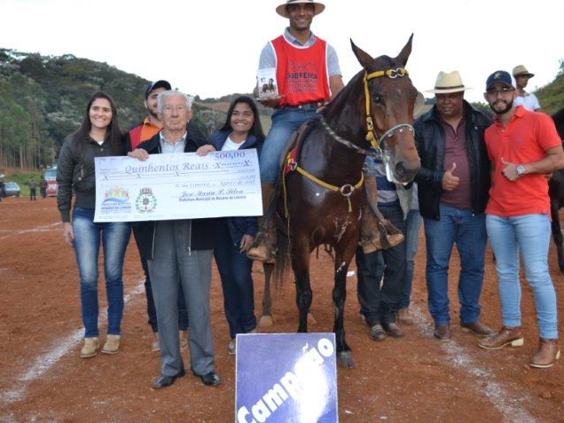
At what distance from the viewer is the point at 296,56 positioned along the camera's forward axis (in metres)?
4.67

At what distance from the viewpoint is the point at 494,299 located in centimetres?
654

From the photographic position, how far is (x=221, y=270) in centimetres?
477

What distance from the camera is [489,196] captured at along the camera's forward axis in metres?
4.90

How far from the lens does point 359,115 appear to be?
13.1 ft

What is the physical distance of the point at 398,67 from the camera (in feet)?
12.2

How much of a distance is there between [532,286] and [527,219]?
64 cm

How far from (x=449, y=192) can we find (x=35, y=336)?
4842 millimetres

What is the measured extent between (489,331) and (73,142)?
185 inches

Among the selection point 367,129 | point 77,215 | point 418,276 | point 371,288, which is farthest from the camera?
point 418,276

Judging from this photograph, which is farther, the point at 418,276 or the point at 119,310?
the point at 418,276

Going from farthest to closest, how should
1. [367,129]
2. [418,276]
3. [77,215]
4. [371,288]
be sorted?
[418,276] > [371,288] > [77,215] > [367,129]

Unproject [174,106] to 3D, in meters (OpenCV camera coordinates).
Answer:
(-0.87, -0.84, 3.83)

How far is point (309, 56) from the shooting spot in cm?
469

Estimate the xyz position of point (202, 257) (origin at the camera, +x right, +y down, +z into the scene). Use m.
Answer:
(-0.67, 0.39, 3.99)

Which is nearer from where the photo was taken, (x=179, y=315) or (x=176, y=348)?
(x=176, y=348)

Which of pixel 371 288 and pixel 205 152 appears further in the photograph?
pixel 371 288

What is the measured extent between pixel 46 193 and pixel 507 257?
38842 mm

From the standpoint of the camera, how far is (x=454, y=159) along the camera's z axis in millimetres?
4967

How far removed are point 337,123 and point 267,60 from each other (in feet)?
3.54

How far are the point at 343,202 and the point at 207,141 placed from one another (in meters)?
1.35

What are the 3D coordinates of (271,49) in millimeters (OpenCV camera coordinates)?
(-102, -1581, 4683)

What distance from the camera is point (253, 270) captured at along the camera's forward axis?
893 centimetres
